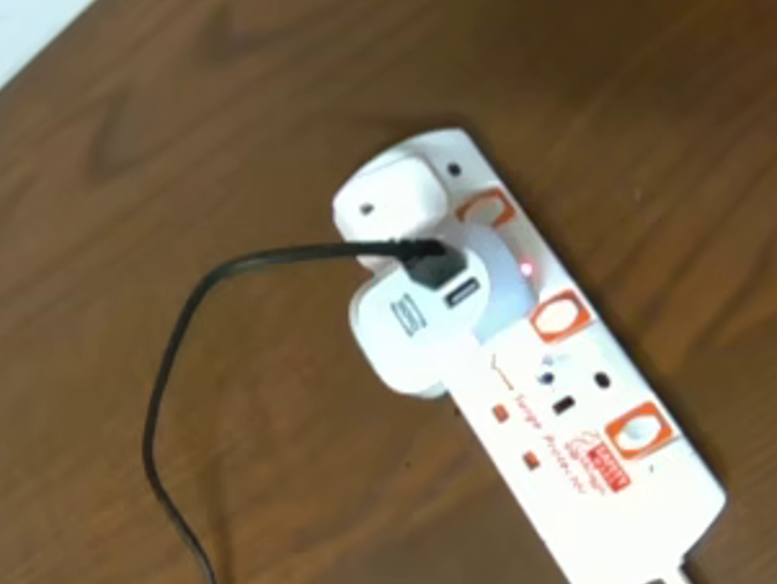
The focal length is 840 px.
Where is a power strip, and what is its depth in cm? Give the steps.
Position in the image: (481, 332)
Edges: (546, 544), (685, 440)
Size in the image = sqrt((685 - 546)**2 + (544 - 440)**2) = 174 px
Real size ~ 6.5 cm
Depth = focal length * real size / size in the image = 840 * 6.5 / 174 = 31.4 cm
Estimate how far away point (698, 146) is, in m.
0.34
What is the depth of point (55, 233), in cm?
47.9
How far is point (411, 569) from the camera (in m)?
0.37
